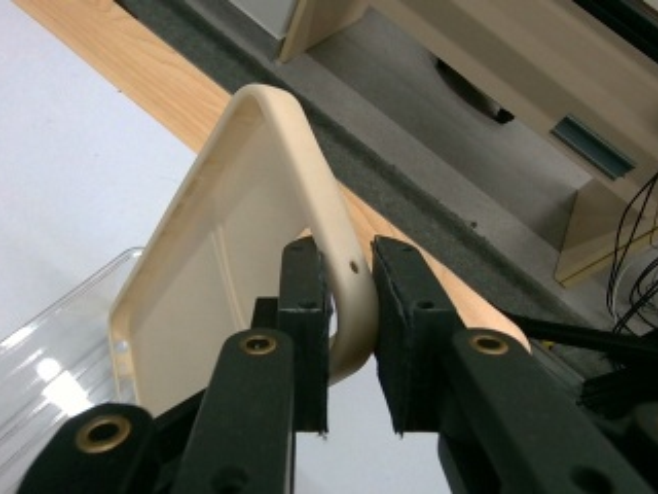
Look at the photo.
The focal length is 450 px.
| the point at <508, 87> depth value | 119.3 centimetres |
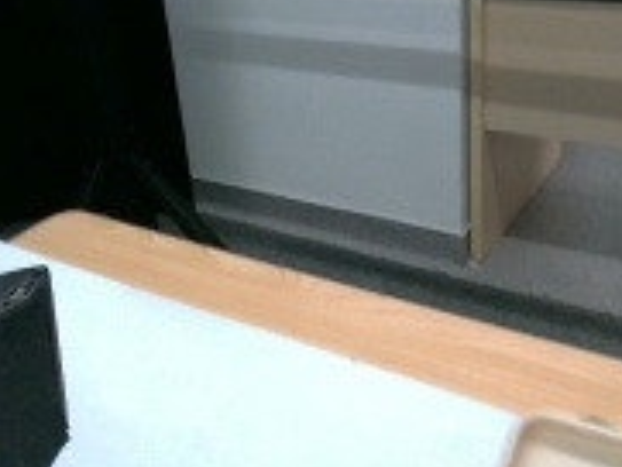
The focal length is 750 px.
| the point at <283, 101> depth value | 177.1 centimetres |
